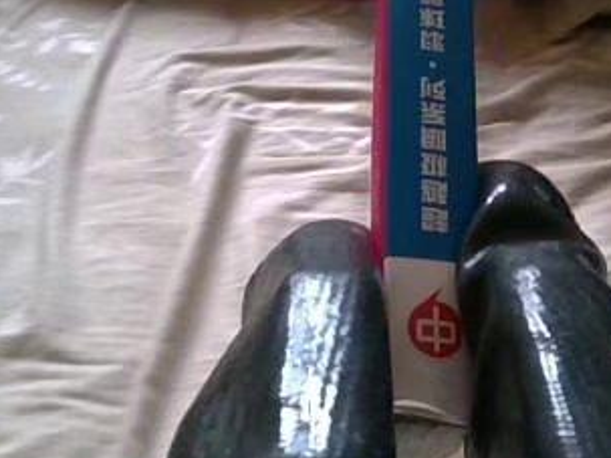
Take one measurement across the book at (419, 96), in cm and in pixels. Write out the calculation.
Real size ~ 1.2 cm
Endpoints: (376, 96), (474, 96)
Size in the image = 474 - 376 = 98 px
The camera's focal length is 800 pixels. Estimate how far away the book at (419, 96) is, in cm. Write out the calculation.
Depth = focal length * real size / size in the image = 800 * 1.2 / 98 = 9.8 cm
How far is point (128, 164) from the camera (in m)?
0.725
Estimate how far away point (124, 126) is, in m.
0.771
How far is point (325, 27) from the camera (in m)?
0.876
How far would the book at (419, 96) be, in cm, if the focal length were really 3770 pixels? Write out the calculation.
Depth = focal length * real size / size in the image = 3770 * 1.2 / 98 = 46.2 cm
